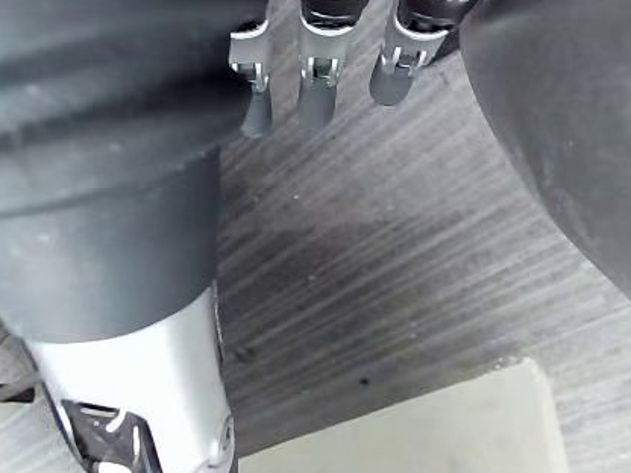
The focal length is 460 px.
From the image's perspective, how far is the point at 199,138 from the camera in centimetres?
5.5

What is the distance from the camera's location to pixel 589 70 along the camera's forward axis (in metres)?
0.118

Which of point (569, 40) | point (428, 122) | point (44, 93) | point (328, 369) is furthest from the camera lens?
point (328, 369)

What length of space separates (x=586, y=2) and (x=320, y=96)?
8.3 centimetres

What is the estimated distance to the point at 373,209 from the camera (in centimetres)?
70.3

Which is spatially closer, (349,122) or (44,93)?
(44,93)

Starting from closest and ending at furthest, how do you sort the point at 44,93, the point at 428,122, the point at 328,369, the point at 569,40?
1. the point at 44,93
2. the point at 569,40
3. the point at 428,122
4. the point at 328,369

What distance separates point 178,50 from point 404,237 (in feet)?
2.227

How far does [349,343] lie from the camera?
0.828m

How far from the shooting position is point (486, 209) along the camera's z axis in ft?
2.171

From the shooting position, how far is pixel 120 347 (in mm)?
61

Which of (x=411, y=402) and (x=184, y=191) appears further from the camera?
(x=411, y=402)

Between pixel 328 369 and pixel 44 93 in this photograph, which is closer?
pixel 44 93

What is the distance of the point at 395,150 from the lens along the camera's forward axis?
25.84 inches

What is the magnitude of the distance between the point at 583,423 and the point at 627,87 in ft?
2.705

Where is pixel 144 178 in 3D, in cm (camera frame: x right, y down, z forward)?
(-1.9, -0.7, 5.0)

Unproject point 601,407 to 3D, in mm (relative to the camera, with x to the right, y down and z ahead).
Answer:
(438, 263, 754)

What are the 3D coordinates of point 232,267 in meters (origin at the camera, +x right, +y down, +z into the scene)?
(-0.151, 0.055, 0.821)

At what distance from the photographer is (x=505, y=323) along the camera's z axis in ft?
2.400

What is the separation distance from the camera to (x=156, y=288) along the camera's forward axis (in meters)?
0.054

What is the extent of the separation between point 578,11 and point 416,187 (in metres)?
0.562

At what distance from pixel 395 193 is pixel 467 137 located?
123mm

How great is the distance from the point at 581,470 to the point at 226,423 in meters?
0.924
